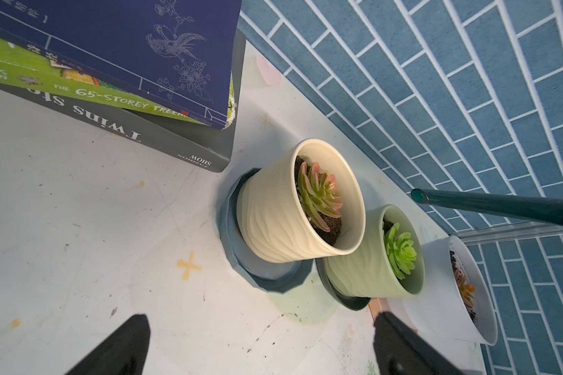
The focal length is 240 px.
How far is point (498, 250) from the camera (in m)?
0.676
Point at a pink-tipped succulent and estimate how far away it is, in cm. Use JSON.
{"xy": [316, 188], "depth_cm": 22.1}
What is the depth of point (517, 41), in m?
0.326
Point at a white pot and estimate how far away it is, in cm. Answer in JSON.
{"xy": [281, 237], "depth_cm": 20.9}
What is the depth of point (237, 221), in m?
0.249
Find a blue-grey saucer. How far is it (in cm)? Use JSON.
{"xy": [272, 277], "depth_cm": 26.2}
